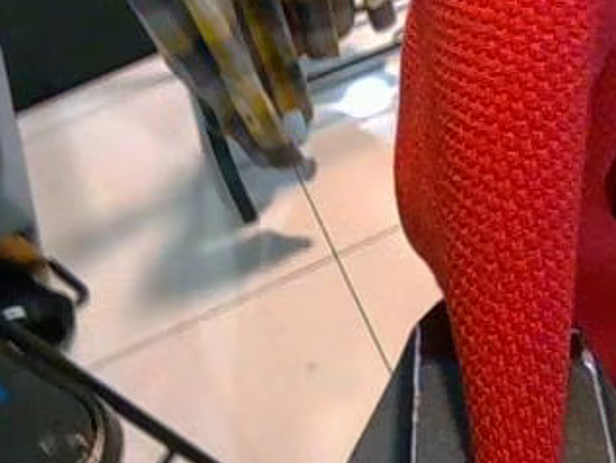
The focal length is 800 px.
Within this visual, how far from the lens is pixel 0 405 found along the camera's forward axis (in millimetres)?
814

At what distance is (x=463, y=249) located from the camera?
68mm

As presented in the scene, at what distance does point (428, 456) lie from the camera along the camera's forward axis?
7.0cm

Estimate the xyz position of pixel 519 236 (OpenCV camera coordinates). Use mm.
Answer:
(18, 0, 66)

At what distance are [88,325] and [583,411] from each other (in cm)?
125.7

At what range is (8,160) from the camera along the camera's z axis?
1.212 metres

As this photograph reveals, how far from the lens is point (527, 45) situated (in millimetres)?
65

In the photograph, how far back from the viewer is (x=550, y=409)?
6.7 cm

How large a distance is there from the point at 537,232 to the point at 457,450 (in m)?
0.021

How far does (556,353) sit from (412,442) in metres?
0.016

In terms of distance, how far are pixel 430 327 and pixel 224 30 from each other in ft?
3.246

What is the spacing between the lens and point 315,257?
49.10 inches

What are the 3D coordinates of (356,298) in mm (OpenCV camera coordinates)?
(75, 101, 1186)

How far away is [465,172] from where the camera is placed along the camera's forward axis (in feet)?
0.221

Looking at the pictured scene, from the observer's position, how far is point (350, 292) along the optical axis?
1195 millimetres

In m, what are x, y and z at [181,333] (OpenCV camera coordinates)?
(-0.187, 0.153, 1.220)

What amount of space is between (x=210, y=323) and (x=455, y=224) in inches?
46.08
